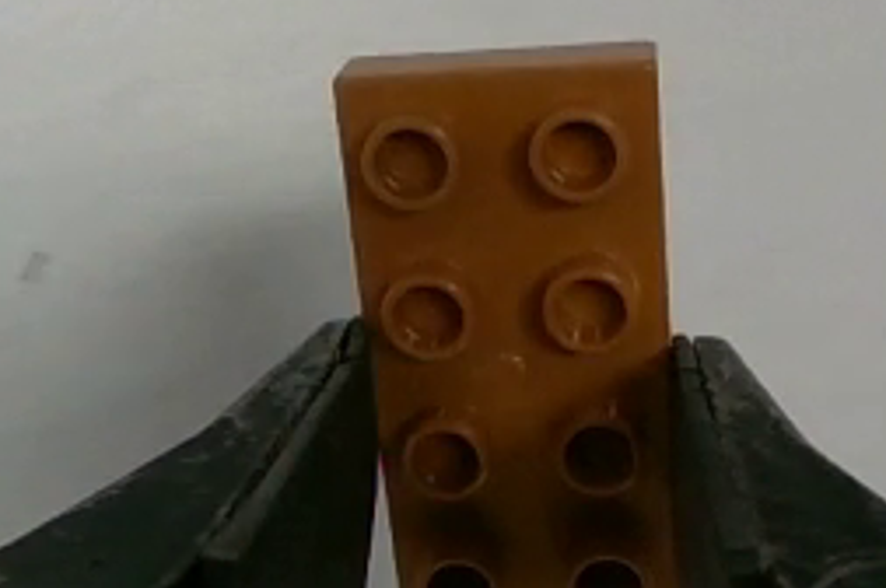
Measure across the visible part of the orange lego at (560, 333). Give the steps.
Physical size ≈ 3.0 cm
Endpoints: (371, 344), (672, 328)
Size in the image = √((672 - 371)² + (344 - 328)²) = 301 px
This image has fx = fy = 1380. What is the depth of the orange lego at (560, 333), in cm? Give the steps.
Depth = focal length × physical size / size in the image = 1380 × 3.0 / 301 = 13.8 cm
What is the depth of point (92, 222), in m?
0.235
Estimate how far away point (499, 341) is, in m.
0.139
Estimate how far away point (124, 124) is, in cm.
23.4
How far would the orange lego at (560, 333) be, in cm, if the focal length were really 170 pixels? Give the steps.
Depth = focal length × physical size / size in the image = 170 × 3.0 / 301 = 1.7 cm
